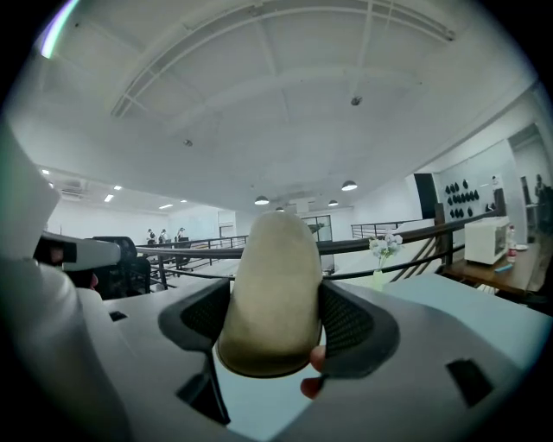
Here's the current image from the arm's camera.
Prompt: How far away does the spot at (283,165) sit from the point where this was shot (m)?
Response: 4.09

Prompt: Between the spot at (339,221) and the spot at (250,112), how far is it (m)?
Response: 6.93

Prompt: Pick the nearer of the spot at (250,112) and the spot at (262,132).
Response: spot at (250,112)

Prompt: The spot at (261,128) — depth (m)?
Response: 2.62

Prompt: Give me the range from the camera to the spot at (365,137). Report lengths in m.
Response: 2.76

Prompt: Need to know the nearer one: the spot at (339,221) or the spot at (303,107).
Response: spot at (303,107)

